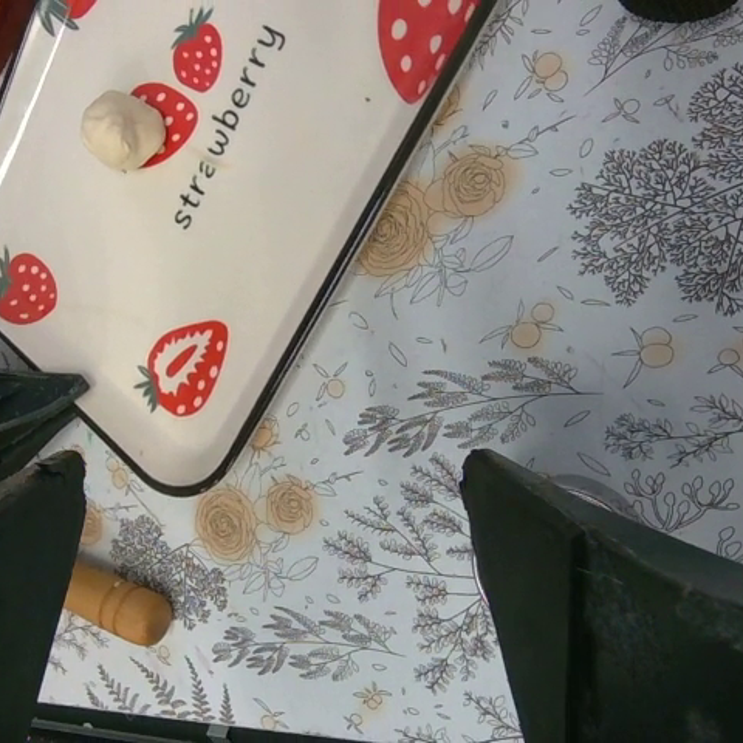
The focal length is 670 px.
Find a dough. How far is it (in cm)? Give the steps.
Position in the image: (123, 127)
Edges: (95, 102), (149, 156)
Span in the image = √((149 − 95)² + (156 − 102)²) = 76 px
Actual span ≈ 3.9 cm
Depth = focal length × actual span / span in the image = 670 × 3.9 / 76 = 34.4 cm
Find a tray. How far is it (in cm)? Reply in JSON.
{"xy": [149, 274], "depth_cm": 37.0}
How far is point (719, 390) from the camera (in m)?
0.237
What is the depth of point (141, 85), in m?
0.367
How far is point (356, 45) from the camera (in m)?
0.299
